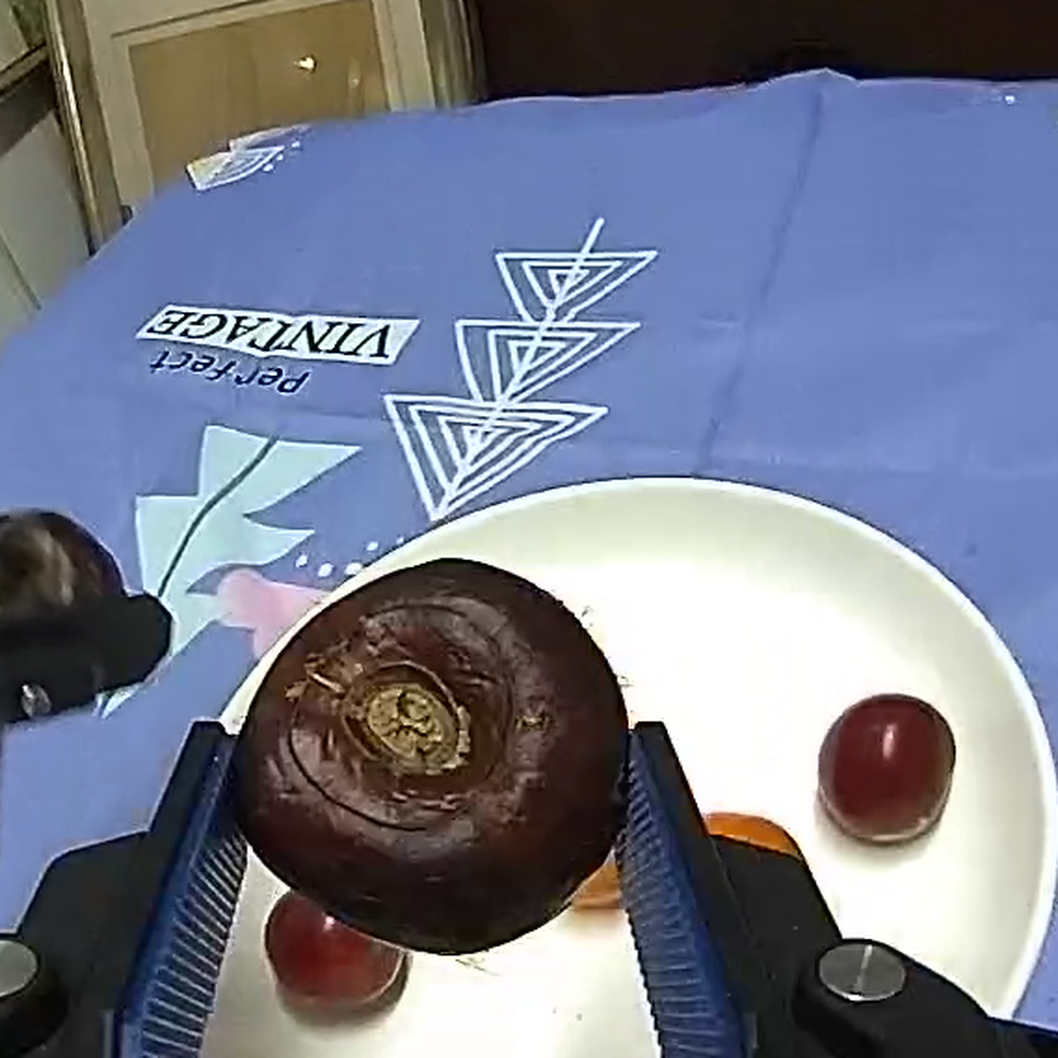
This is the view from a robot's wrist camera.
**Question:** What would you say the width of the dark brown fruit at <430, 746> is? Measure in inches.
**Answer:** 1.5

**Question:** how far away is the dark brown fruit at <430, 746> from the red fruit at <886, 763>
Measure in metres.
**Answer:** 0.217

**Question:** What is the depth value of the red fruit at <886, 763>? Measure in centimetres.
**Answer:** 28.1

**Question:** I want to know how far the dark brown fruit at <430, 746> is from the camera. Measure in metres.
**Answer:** 0.107

